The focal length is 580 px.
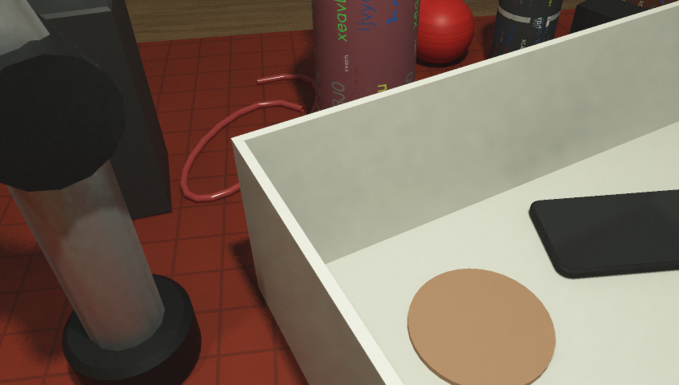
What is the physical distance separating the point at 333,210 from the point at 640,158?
0.266m

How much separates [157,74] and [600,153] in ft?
1.363

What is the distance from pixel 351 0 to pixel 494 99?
0.361ft

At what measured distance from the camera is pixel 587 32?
14.50 inches

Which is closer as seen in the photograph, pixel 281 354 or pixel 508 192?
pixel 281 354

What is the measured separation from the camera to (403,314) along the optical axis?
0.352m

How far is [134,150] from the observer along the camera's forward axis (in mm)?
384

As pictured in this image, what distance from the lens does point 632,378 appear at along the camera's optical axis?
317 millimetres

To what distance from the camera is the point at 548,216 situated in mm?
400

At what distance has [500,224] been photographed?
1.335ft

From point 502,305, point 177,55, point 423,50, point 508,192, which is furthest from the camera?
point 177,55

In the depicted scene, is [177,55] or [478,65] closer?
[478,65]

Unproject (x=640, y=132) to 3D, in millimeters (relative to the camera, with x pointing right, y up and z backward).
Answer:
(247, 49, -474)

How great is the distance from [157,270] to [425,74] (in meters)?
0.319

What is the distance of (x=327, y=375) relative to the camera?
10.59 inches

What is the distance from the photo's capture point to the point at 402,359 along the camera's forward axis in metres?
0.329

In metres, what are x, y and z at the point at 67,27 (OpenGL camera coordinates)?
(-0.152, 0.092, -0.322)

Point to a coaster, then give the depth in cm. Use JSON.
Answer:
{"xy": [480, 329], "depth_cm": 33.8}
